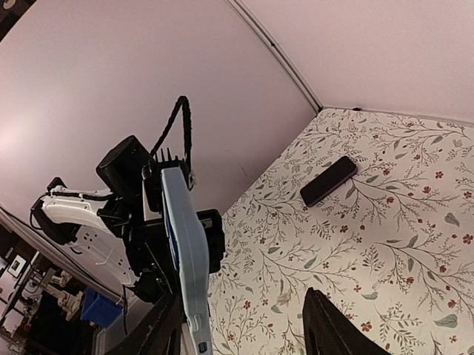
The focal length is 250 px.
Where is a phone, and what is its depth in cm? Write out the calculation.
Position in the image: (343, 169)
Opposite edges: (303, 200), (352, 162)
Span in the image = sqrt((352 - 303)^2 + (200 - 162)^2) = 62 px
Actual span ≈ 14.3 cm
Depth = focal length * actual span / span in the image = 250 * 14.3 / 62 = 57.7 cm
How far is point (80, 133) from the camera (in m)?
0.631
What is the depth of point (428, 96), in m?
0.431
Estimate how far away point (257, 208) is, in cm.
69.2
